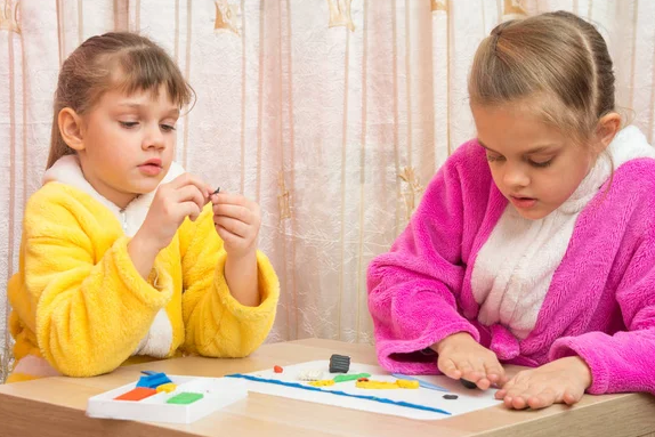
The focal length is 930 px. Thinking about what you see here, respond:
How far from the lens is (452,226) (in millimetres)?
1158

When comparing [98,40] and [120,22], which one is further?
[120,22]

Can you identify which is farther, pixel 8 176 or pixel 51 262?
pixel 8 176

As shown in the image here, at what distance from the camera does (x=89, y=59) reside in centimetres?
121

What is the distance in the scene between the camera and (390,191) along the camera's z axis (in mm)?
1514

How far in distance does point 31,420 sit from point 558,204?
62cm

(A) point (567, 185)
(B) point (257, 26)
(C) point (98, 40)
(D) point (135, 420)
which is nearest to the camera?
(D) point (135, 420)

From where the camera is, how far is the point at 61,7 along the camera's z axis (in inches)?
67.0

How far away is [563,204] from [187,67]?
2.73 feet

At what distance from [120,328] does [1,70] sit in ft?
2.85

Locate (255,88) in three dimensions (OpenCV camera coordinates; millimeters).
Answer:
(-131, -234, 1672)

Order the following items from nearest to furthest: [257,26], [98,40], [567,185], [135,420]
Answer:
1. [135,420]
2. [567,185]
3. [98,40]
4. [257,26]

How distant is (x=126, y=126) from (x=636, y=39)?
0.69 metres

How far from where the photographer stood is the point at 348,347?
4.13ft

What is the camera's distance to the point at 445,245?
117 cm

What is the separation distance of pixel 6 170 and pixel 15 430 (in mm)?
874

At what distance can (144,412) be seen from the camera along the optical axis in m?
0.82

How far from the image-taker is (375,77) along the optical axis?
1.53 meters

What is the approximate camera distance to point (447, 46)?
1.41 metres

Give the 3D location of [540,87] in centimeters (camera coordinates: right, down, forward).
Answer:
(23, -14, 99)

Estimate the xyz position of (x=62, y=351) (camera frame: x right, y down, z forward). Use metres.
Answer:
(-0.30, 0.15, 1.04)

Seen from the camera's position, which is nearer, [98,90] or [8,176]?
[98,90]

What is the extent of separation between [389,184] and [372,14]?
0.28 meters
